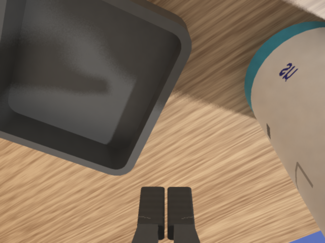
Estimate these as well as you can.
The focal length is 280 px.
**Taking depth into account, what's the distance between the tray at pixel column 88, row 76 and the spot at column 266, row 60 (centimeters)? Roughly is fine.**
Around 10 centimeters.

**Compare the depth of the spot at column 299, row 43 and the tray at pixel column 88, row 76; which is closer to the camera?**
Looks like the spot at column 299, row 43.

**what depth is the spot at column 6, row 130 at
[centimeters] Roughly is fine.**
Roughly 15 centimeters.

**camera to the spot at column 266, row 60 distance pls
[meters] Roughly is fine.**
0.14 meters or so.

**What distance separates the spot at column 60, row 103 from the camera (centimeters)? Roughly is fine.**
Looks like 17 centimeters.

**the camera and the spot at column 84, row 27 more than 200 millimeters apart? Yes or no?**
no

